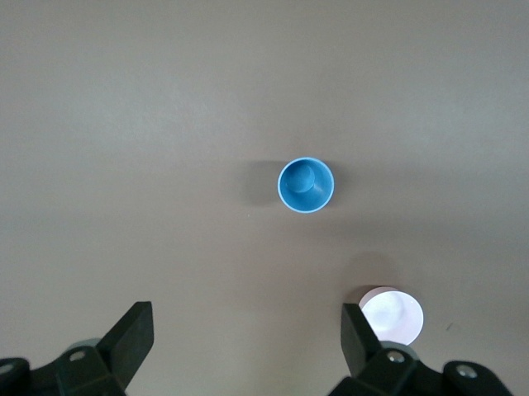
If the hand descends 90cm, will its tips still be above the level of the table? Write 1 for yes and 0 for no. 0
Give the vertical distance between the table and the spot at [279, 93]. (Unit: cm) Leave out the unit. 0.0
